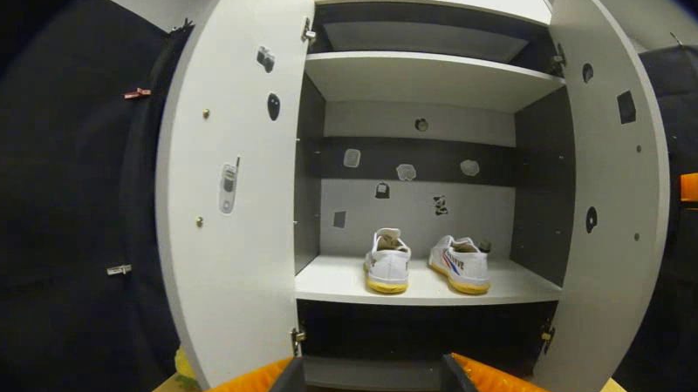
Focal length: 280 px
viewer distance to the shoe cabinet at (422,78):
514 mm
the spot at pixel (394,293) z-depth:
399 mm
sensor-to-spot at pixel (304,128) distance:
518 mm
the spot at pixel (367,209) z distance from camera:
677 mm
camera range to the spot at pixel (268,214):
331 mm
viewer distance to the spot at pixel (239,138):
257 mm
